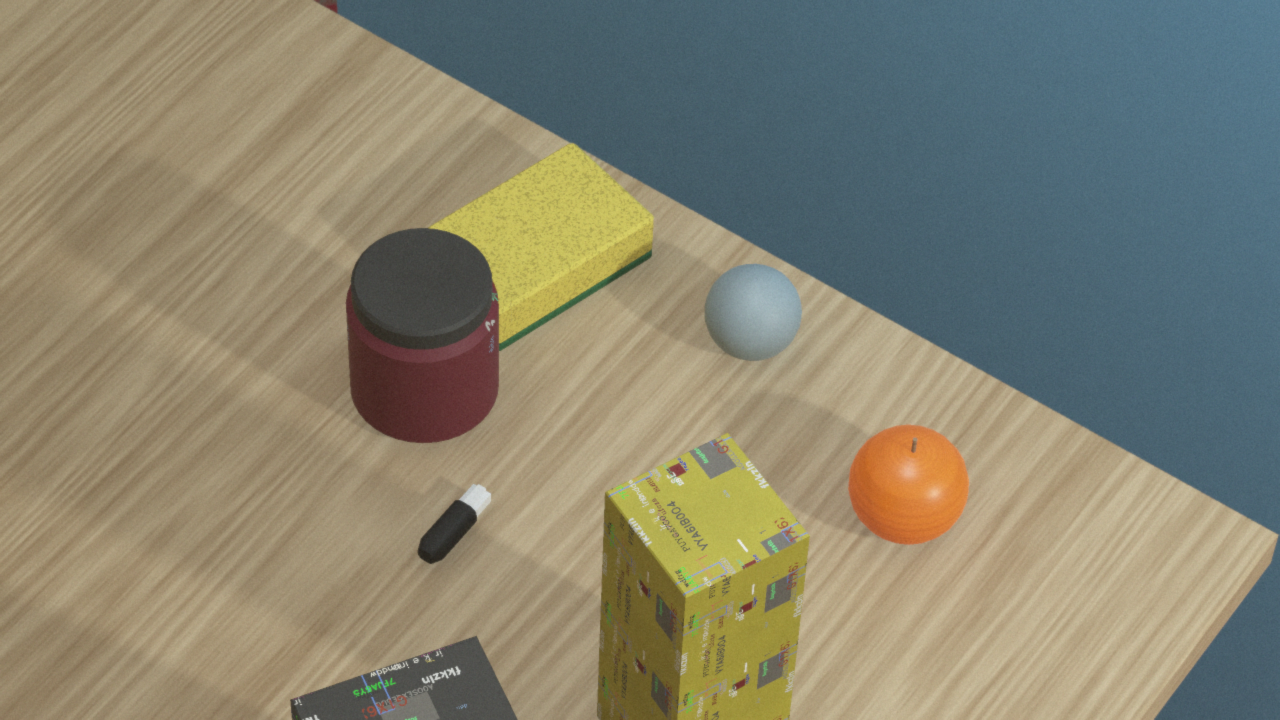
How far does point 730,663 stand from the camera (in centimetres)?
173.7

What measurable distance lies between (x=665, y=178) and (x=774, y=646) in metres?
0.975

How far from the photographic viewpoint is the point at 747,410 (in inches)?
78.09

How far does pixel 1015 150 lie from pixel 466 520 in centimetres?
65.0

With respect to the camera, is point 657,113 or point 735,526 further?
point 657,113

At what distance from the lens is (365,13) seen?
2783 mm

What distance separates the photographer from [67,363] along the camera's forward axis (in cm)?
199.0

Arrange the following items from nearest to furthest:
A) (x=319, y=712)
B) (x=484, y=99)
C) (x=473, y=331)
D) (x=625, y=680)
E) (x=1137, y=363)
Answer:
1. (x=319, y=712)
2. (x=625, y=680)
3. (x=473, y=331)
4. (x=484, y=99)
5. (x=1137, y=363)

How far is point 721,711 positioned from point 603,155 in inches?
39.51

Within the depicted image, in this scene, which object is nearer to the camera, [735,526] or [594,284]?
[735,526]

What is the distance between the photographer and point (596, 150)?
271.5 centimetres

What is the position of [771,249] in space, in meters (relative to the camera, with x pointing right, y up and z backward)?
(0.097, 0.082, -2.662)

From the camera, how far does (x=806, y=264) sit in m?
2.648

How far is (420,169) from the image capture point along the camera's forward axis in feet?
6.848

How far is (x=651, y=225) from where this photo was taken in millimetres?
2026

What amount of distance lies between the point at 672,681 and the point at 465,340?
26.4 cm

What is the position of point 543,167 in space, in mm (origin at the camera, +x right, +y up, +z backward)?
(-55, 109, -2044)
